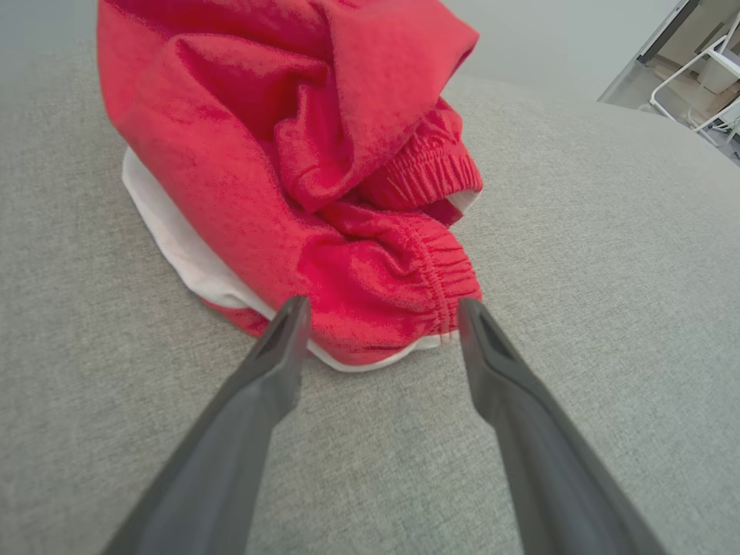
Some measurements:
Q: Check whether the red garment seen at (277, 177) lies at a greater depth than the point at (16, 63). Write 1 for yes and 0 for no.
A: 0
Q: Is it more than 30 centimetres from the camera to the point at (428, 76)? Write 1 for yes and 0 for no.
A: 0
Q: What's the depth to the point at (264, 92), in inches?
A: 5.1 inches
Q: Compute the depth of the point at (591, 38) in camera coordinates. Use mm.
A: 786 millimetres
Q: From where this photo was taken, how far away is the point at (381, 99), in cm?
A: 11.1 centimetres
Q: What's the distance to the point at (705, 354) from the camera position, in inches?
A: 9.3 inches
